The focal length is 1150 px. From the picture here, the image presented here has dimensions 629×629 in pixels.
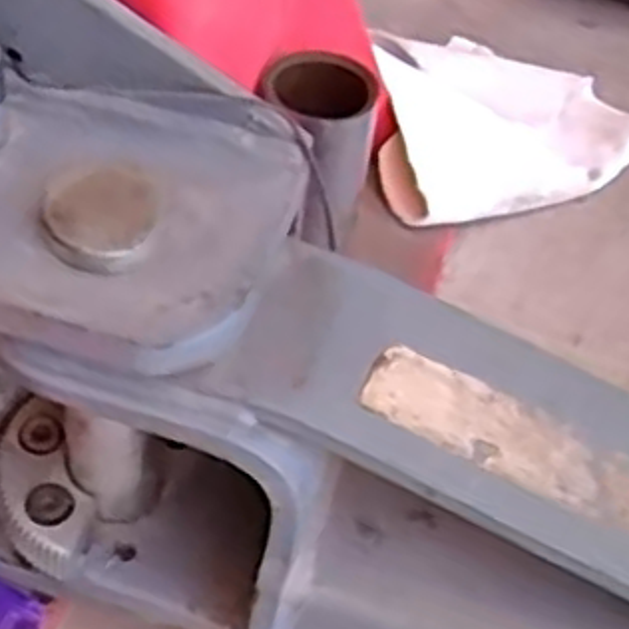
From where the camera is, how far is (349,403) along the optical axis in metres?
0.384

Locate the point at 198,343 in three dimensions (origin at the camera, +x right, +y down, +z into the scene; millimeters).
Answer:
(-37, 9, 366)

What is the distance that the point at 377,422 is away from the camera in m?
0.383

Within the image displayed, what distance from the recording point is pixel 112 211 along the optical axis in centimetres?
38.1

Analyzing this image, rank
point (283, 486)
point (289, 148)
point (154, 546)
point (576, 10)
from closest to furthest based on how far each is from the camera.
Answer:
point (283, 486)
point (289, 148)
point (154, 546)
point (576, 10)

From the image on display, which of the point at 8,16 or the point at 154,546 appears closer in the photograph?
the point at 8,16

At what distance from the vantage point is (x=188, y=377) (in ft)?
1.231

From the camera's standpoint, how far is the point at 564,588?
0.432m

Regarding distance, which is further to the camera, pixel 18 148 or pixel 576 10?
pixel 576 10

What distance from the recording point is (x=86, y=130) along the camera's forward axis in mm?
424

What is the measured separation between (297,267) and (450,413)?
0.076 m

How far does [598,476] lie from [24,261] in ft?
0.673

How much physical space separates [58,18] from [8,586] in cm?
24.1

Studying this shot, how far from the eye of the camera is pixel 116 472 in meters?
0.464

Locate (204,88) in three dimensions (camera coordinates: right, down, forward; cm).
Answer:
(-4.0, -8.2, 41.3)

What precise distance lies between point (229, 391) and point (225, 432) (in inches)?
0.54

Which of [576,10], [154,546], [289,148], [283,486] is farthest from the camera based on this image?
[576,10]

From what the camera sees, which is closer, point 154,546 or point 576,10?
point 154,546

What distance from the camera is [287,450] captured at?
38.0 cm

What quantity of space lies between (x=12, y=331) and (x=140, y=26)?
0.398 feet

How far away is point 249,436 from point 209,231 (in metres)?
0.074

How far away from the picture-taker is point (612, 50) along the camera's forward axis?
88.3 cm

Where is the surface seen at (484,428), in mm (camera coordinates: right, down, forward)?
(57, 38, 394)
